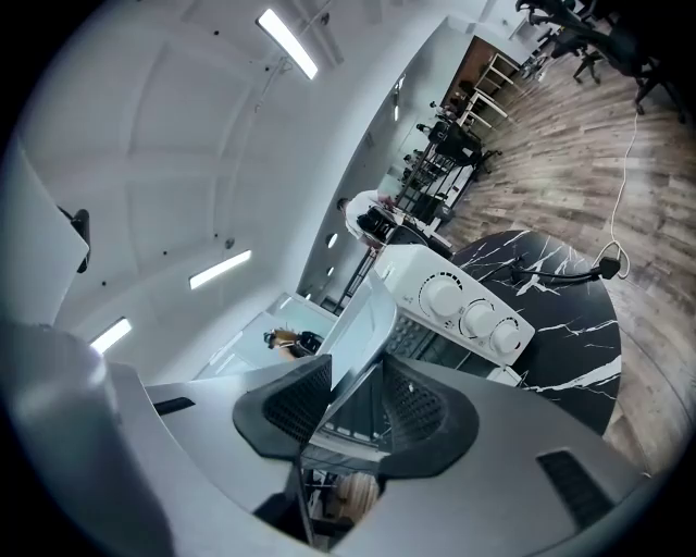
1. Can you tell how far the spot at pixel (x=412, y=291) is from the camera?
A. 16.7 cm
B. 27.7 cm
A
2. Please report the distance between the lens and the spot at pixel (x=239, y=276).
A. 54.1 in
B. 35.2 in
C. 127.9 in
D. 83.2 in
C
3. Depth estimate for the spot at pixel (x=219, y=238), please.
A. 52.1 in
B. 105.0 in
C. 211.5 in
B
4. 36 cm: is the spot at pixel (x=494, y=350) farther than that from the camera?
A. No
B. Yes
A
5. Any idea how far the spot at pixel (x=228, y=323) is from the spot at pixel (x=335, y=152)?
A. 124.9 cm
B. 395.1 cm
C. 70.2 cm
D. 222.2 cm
B
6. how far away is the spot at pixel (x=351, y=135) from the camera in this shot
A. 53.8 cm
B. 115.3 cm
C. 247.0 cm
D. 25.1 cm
C
